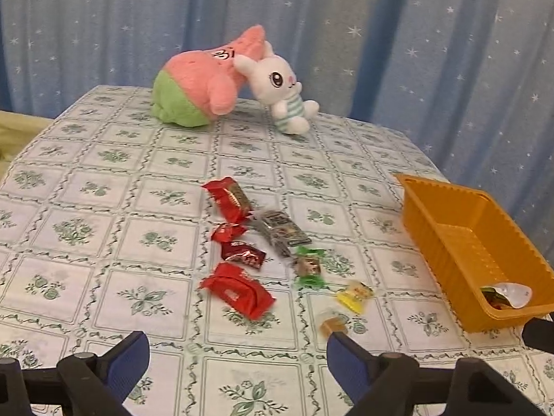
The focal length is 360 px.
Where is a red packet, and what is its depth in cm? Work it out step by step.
Location: (228, 283)
Opposite edges: (229, 305), (248, 276)
Size in pixels = √((248 - 229)² + (305 - 276)²) = 35 px
Actual size ≈ 3.2 cm
Depth = focal length · actual size / size in pixels = 360 · 3.2 / 35 = 32.9 cm
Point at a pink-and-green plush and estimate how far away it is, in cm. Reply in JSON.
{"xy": [196, 88], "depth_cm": 54.7}
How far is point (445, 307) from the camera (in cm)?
37.8
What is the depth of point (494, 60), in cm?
67.8
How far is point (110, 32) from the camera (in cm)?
85.5
